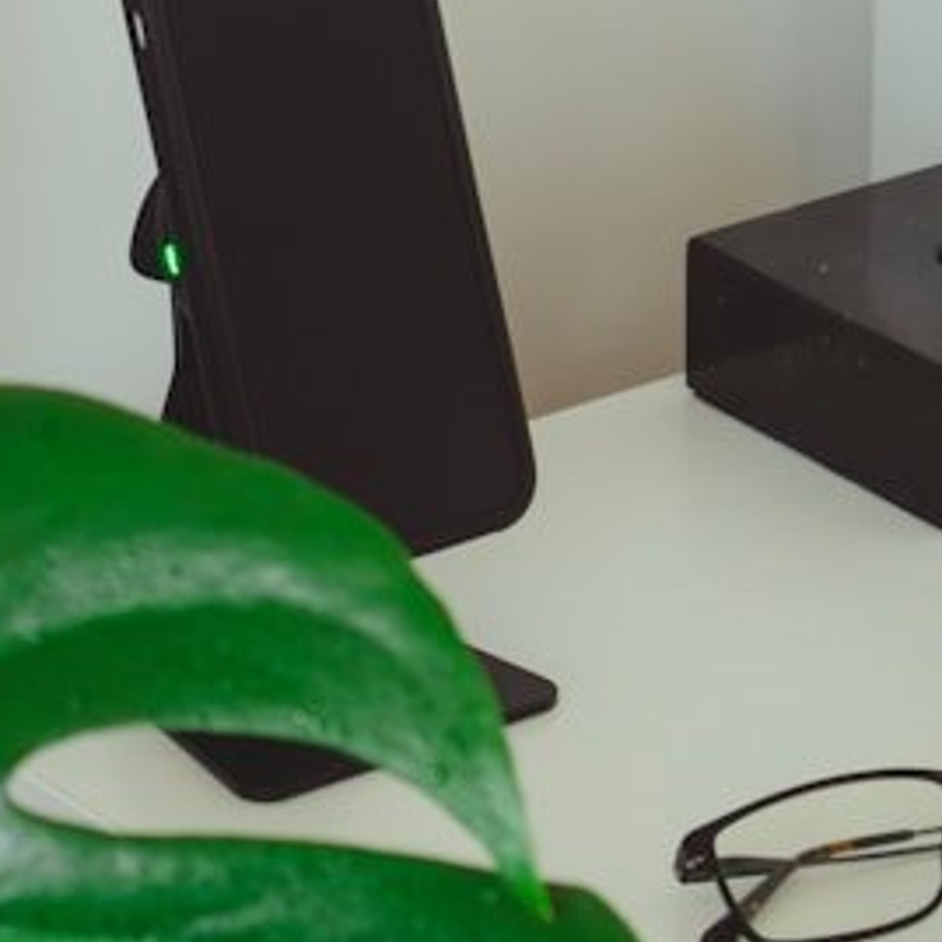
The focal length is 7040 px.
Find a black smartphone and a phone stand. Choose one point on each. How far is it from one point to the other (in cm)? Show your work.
Black smartphone: pixel (330, 208), depth ≈ 163.2 cm
Phone stand: pixel (190, 418), depth ≈ 164.4 cm
Offset in the image plane ≈ 5.9 cm
Depth offset = 164.4 − 163.2 = 1.2 cm
Total distance = √(offset in the image plane² + depth offset²) = √(5.9² + 1.2²) = 6.0 cm
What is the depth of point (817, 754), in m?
1.598
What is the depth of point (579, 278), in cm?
186.1
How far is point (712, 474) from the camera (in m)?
1.729
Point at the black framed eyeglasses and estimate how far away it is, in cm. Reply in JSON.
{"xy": [929, 828], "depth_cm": 155.9}
